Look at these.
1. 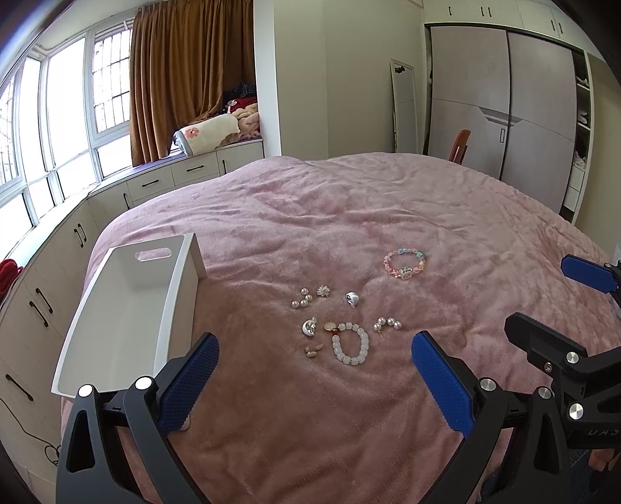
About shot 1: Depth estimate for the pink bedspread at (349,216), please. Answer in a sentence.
From the lens, the pink bedspread at (349,216) is about 21.0 in away.

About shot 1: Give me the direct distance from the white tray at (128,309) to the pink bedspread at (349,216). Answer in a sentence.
The 3D distance between the white tray at (128,309) and the pink bedspread at (349,216) comes to 20.0 in.

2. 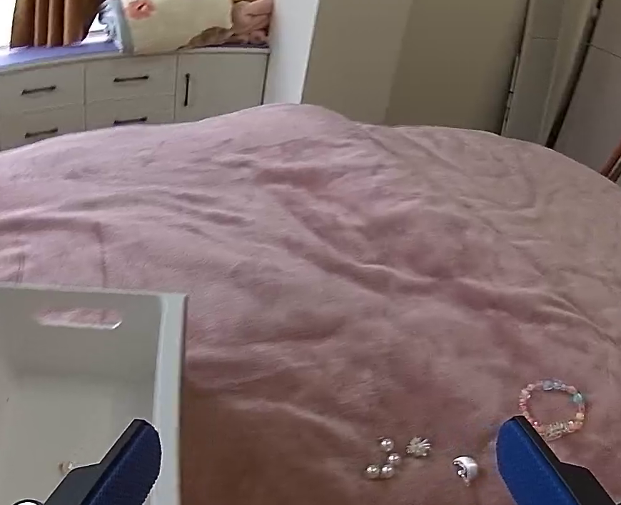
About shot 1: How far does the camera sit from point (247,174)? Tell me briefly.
Measured from the camera, point (247,174) is 31.1 in away.

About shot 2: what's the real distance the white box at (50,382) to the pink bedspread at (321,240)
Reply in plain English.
Straight-line distance, the white box at (50,382) to the pink bedspread at (321,240): 14.7 in.

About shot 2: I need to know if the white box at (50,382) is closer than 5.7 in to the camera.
No.

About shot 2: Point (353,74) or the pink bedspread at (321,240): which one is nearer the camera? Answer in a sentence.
In the comparison between point (353,74) and the pink bedspread at (321,240), the closer to the camera is the pink bedspread at (321,240).

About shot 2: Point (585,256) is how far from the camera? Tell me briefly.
Point (585,256) lies at roughly 28.5 in from the camera.

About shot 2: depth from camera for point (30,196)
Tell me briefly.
The depth of point (30,196) is 21.3 in.

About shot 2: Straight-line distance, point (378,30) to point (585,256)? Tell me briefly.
The 3D distance between point (378,30) and point (585,256) comes to 44.2 in.

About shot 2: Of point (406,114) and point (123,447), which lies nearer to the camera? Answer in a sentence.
From the camera's viewpoint, the closer of point (406,114) and point (123,447) is point (123,447).

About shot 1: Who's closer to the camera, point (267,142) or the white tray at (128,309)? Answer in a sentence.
Between point (267,142) and the white tray at (128,309), the one more in the foreground is the white tray at (128,309).

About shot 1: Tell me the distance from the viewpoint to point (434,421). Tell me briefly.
The distance from the camera to point (434,421) is 8.4 in.

